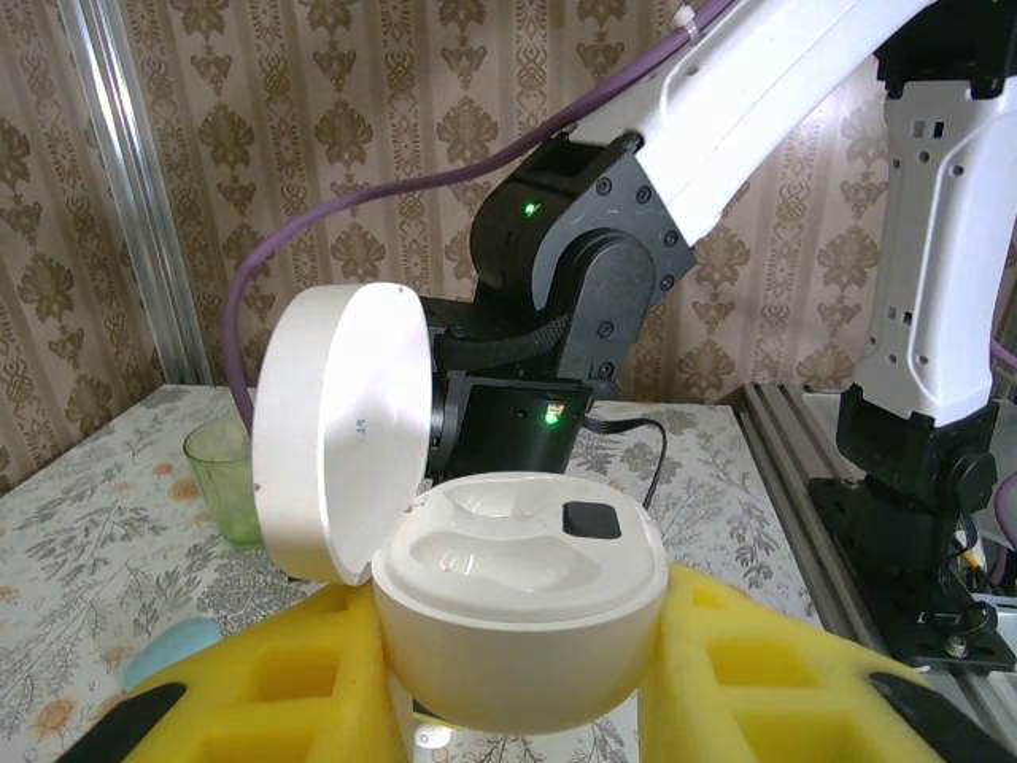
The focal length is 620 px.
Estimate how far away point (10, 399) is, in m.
0.60
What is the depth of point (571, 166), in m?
0.24
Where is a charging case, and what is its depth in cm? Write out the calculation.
Pixel: (520, 584)
Opposite edges: (266, 357), (627, 695)
Size in the image = sqrt((627 - 266)**2 + (695 - 357)**2) = 495 px
True size ~ 5.7 cm
Depth = focal length * true size / size in the image = 620 * 5.7 / 495 = 7.1 cm
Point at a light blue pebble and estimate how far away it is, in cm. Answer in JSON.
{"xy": [188, 636], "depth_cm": 38.8}
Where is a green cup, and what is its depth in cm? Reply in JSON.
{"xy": [224, 468], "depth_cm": 45.1}
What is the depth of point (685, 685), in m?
0.06
